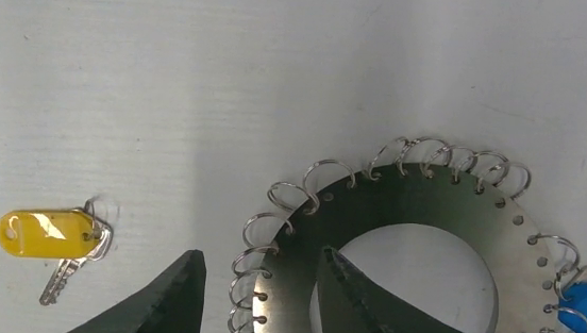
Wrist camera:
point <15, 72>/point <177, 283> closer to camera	point <177, 283>
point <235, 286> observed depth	21.3 cm
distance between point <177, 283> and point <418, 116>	13.7 cm
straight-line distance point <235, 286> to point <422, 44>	13.6 cm
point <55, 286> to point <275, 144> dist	12.7 cm
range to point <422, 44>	20.2 cm
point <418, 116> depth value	20.6 cm
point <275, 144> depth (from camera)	20.5 cm
